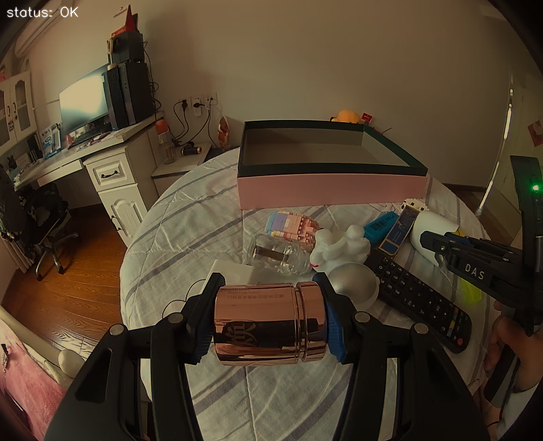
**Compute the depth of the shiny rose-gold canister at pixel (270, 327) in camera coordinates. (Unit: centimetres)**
The shiny rose-gold canister at pixel (270, 327) appears at a camera distance of 8.2 centimeters.

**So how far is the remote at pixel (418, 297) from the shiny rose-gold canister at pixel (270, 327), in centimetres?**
The shiny rose-gold canister at pixel (270, 327) lies at a distance from the remote at pixel (418, 297) of about 14.8 centimeters.

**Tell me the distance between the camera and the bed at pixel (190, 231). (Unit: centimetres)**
The camera sees the bed at pixel (190, 231) at a depth of 23.3 centimeters.

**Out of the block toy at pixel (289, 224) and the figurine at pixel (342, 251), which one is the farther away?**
Between the block toy at pixel (289, 224) and the figurine at pixel (342, 251), the greater distance from the camera belongs to the block toy.

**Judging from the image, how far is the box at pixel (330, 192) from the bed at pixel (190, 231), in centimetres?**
The estimated distance from the bed at pixel (190, 231) to the box at pixel (330, 192) is 17.9 centimeters.

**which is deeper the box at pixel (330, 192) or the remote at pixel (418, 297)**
Of the pair the box at pixel (330, 192) and the remote at pixel (418, 297), the one farther out is the box.

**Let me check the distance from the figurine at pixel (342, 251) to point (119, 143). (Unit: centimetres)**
As the crow flies, the figurine at pixel (342, 251) to point (119, 143) is 104.8 centimeters.

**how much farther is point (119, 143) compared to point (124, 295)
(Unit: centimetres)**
Point (119, 143) sits deeper in the scene than point (124, 295), by 58.6 centimeters.

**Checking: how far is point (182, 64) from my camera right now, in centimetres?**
The picture puts point (182, 64) at a depth of 94.9 centimeters.

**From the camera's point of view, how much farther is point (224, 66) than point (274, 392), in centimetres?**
The extra depth of point (224, 66) over point (274, 392) is 89.6 centimeters.

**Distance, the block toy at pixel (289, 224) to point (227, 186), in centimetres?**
The actual distance between the block toy at pixel (289, 224) and point (227, 186) is close to 16.6 centimeters.

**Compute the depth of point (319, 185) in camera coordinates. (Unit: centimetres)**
The range from the camera to point (319, 185) is 25.0 centimeters.

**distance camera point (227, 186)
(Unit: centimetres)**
The z-distance from the camera to point (227, 186) is 31.2 centimeters.

